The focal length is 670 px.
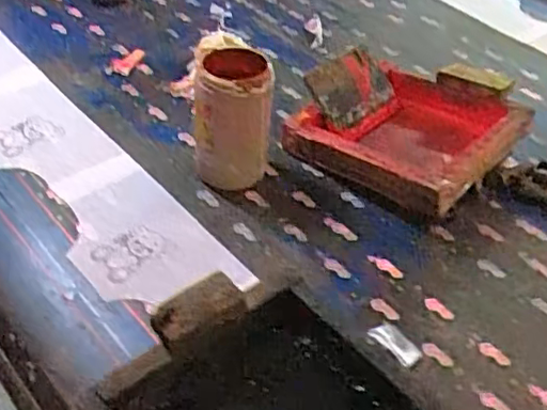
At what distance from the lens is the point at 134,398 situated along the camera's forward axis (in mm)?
612

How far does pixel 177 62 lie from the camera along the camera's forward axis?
103.1cm

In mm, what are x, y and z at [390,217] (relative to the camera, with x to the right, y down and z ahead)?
(151, 16, 865)

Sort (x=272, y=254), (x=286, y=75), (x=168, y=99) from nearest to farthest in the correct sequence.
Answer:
(x=272, y=254) < (x=168, y=99) < (x=286, y=75)

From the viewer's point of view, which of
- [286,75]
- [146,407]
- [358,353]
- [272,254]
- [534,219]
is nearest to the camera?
[146,407]

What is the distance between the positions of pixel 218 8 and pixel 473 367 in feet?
2.45

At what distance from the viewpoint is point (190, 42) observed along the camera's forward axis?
3.581 feet

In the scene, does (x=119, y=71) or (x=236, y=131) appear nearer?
(x=236, y=131)

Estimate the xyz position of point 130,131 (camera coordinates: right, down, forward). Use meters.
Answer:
(-0.196, -0.100, 0.917)

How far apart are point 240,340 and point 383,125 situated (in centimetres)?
43.2

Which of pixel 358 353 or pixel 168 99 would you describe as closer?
pixel 358 353

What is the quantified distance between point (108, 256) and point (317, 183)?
0.983 feet

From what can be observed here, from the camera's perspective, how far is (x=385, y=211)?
868 millimetres

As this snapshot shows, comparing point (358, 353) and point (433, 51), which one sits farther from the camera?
point (433, 51)

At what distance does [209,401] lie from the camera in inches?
24.90

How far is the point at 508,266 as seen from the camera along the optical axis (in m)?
0.82

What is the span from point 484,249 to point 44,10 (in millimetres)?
794

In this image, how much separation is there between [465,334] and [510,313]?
69mm

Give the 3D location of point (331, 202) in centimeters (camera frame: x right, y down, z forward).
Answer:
(7.9, -0.4, 91.1)

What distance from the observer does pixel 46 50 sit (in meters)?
1.05

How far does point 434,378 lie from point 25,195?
0.53 m

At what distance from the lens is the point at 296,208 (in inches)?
33.55

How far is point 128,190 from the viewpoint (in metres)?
0.85
